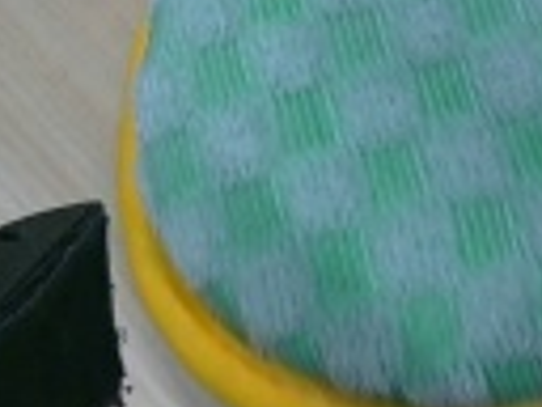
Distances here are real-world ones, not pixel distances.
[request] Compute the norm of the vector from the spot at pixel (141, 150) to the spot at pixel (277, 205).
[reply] 2.6 centimetres
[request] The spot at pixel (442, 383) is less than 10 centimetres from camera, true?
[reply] No
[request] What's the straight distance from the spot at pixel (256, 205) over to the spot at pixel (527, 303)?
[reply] 4.0 centimetres
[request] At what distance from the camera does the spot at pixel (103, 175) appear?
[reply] 18.0 centimetres
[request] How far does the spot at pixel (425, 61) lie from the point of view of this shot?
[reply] 13.2 centimetres
